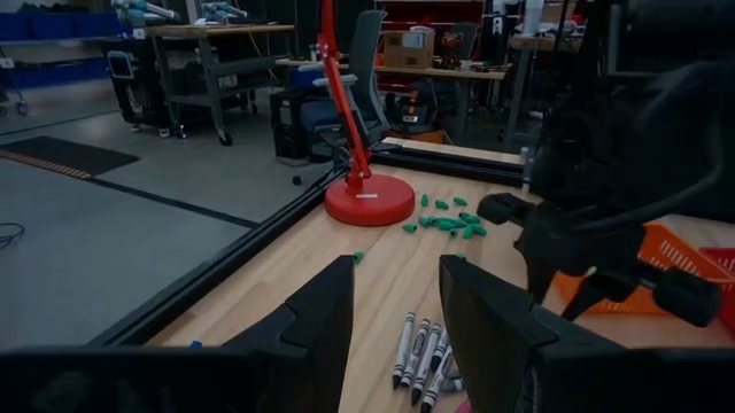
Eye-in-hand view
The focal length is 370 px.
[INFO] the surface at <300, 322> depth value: 0.07 meters
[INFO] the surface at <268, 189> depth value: 2.61 meters
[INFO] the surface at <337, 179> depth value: 0.66 meters
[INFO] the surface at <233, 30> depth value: 3.14 meters
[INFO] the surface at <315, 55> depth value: 3.11 meters
